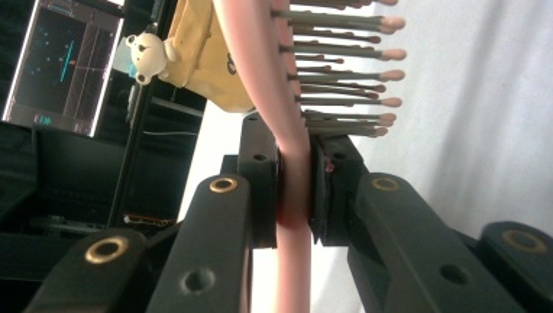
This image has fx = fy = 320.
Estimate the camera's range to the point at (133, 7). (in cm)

The depth is 155.1 cm.

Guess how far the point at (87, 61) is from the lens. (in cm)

Maybe 151.0 cm.

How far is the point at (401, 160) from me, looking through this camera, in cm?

12.3 cm.

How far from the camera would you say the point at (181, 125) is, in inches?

Around 66.4 in.

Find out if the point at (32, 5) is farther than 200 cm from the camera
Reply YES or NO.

NO

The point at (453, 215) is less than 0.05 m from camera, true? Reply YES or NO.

NO

